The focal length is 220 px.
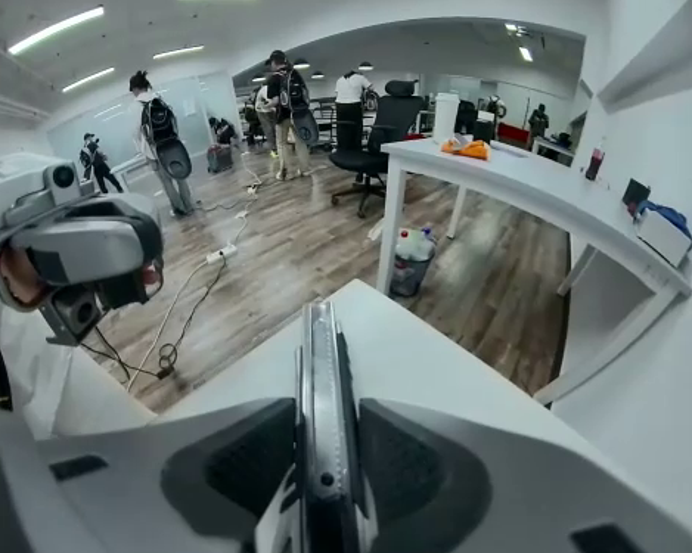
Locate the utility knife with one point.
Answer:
(323,357)

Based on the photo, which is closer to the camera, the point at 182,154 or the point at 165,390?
the point at 165,390

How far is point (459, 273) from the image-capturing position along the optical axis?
1336 millimetres

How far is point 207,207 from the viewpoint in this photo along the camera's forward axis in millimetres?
2215

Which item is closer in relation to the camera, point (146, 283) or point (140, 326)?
point (146, 283)

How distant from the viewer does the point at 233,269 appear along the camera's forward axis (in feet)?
4.57

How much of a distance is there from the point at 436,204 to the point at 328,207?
3.444 ft

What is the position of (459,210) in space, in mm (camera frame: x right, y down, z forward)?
(804, -469, 1481)

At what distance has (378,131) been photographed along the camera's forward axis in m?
1.60

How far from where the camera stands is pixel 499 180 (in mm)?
517

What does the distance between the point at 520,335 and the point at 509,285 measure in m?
0.39

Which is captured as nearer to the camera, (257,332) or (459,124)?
(257,332)

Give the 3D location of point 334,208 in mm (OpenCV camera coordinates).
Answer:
(-104, -633, 2032)

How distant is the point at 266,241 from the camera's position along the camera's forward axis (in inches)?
64.56

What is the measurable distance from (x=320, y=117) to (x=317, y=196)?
265.4cm

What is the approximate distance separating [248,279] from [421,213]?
1.55 m

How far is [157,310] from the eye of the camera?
110.1 centimetres

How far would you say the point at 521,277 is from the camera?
1.31 meters
